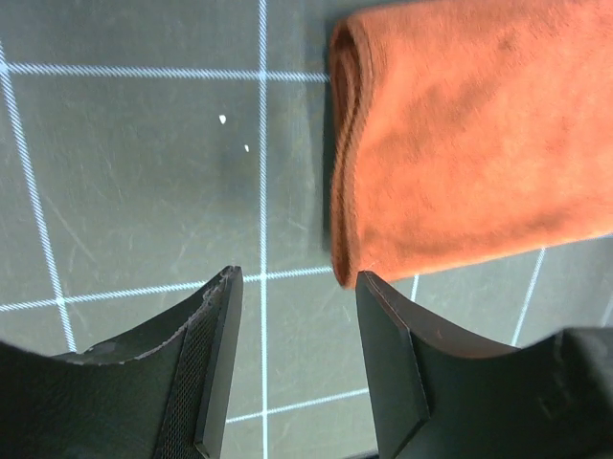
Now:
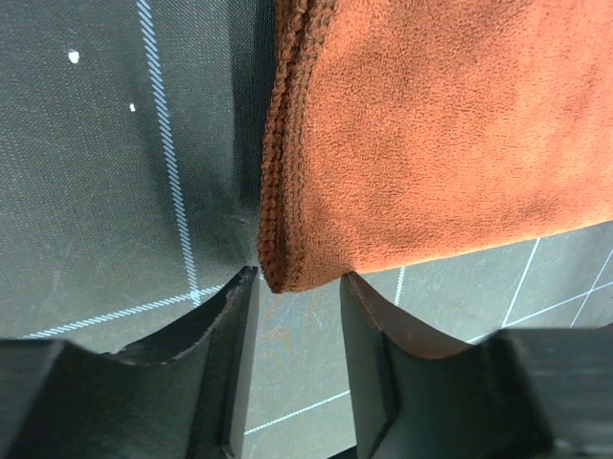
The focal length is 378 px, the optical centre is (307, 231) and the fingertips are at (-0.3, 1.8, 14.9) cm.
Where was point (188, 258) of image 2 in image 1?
[263, 249]
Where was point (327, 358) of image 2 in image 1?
[351, 351]
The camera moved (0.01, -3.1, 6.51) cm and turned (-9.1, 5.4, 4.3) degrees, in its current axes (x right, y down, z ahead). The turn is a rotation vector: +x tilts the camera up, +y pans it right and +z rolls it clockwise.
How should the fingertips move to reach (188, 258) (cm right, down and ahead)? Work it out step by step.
Match in image 1: (263, 249)
Lens distortion: small
With the camera's turn undone = (263, 249) rotated by (9.1, -5.4, -4.3) degrees = (225, 193)
Parallax in y = 193 - 258 = -65 px
Pixels from centre = 193 - 231 = -38 px
Depth = (focal length * move down - pixels from centre * move ahead) / parallax = (378 * (-3.1) - (-38) * 6.51) / (-65) = (-1171.8 - (-247.38)) / (-65) = -924.42 / (-65) = 14.2 cm
Right of the camera = (x - centre x) * depth / focal length = (188 - 307) * 14.2 / 378 = -4.5 cm
Down from the camera = (y - centre y) * depth / focal length = (258 - 231) * 14.2 / 378 = 1.0 cm
Offset = (right, down, depth) - fingertips = (-4.5, 1.0, 14.2) - (-0.3, 1.8, 14.9) = (-4.2, -0.8, -0.7) cm
If I closed now, would that point be between the fingertips? maybe
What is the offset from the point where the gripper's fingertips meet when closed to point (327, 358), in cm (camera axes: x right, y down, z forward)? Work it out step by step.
Match in image 1: (351, 351)
Lens distortion: small
With the camera's turn undone = (351, 351) rotated by (9.1, -5.4, -4.3) degrees = (320, 285)
Parallax in y = 285 - 358 = -73 px
Pixels from centre = 285 - 231 = 54 px
Depth = (focal length * move down - pixels from centre * move ahead) / parallax = (378 * (-3.1) - 54 * 6.51) / (-73) = (-1171.8 - 351.54) / (-73) = -1523.34 / (-73) = 20.9 cm
Right of the camera = (x - centre x) * depth / focal length = (327 - 307) * 20.9 / 378 = 1.1 cm
Down from the camera = (y - centre y) * depth / focal length = (358 - 231) * 20.9 / 378 = 7.0 cm
Offset = (right, down, depth) - fingertips = (1.1, 7.0, 20.9) - (-0.3, 1.8, 14.9) = (1.4, 5.2, 6.0) cm
If I closed now, would that point be between the fingertips? no
